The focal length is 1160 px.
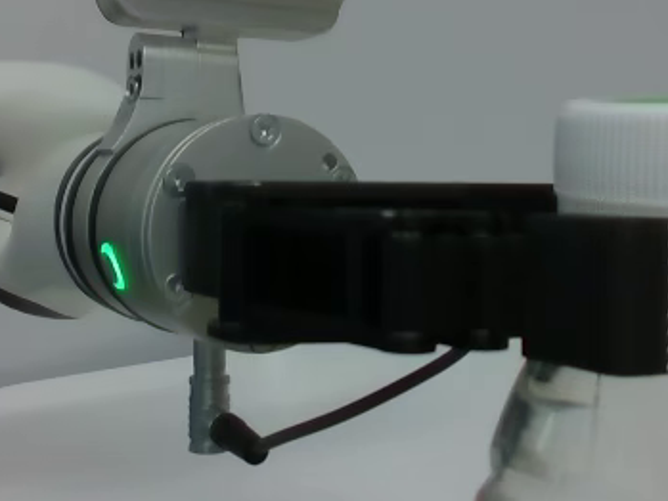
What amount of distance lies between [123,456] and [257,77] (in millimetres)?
253

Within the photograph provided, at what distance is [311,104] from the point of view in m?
0.744

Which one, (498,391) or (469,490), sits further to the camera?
(498,391)

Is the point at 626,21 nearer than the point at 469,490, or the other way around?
the point at 469,490

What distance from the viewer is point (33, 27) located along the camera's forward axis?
0.699 meters

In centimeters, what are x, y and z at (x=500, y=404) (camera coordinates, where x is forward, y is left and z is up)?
(64.8, -9.3, -8.6)

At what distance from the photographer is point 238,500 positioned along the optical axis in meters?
0.573

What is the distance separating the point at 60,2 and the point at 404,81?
0.721ft

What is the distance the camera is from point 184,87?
12.06 inches

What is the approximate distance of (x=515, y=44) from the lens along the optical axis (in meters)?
0.746

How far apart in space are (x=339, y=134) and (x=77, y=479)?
277mm

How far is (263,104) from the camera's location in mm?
741

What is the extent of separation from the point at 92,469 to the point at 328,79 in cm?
28.4

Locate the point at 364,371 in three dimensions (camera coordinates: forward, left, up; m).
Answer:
(0.708, -0.019, -0.074)

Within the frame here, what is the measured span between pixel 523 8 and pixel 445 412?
26.9 cm

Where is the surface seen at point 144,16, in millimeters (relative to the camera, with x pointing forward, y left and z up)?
(294, 48, 60)

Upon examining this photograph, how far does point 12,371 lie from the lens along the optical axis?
755 millimetres

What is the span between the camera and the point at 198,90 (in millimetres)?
308

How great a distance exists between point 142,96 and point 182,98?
0.011 metres

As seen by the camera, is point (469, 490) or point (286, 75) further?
point (286, 75)

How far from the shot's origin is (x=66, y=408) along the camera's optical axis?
0.699 m
